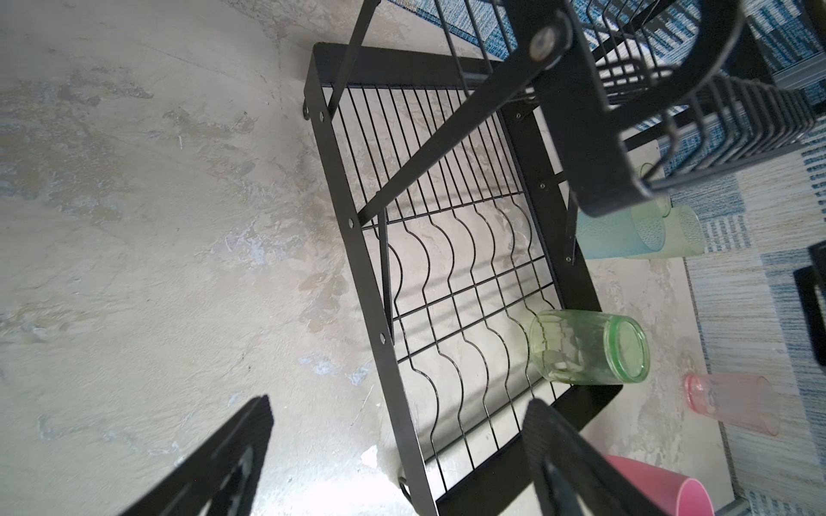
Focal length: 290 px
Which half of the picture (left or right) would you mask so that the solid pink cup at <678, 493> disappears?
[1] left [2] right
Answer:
[2]
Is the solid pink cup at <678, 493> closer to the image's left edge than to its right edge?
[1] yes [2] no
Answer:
[2]
